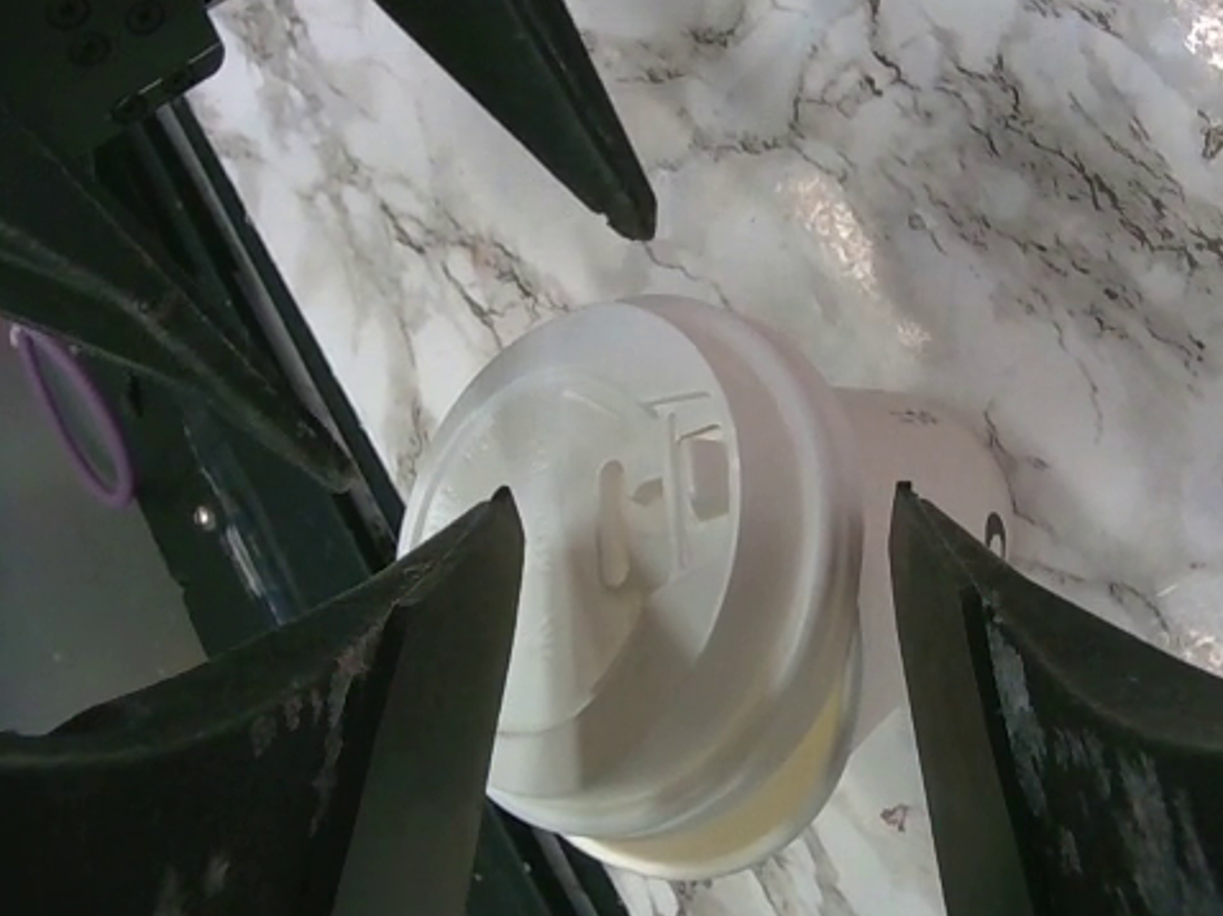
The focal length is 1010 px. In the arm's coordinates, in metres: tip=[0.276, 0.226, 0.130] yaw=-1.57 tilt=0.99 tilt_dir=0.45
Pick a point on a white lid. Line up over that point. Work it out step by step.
White lid: at (671, 451)
Going straight down, the gripper lands at: (702, 524)
Error right in the picture ~ -0.002 m
Error up in the picture ~ 0.011 m
Picture right, in the arm's axes = (cos(yaw), sin(yaw)) = (cos(-1.57), sin(-1.57)) = (0.001, -1.000)
Picture up, in the arm's axes = (-sin(yaw), cos(yaw)) = (1.000, 0.001)
Move = error right * picture right + error up * picture up = -0.002 * (0.001, -1.000) + 0.011 * (1.000, 0.001) = (0.011, 0.002) m
Target = tip + move = (0.276, 0.226) + (0.011, 0.002) = (0.287, 0.228) m
Distance to move = sqrt(0.011**2 + 0.002**2) = 0.011 m
Lined up already (within 0.02 m)? 0.011 < 0.02, so yes
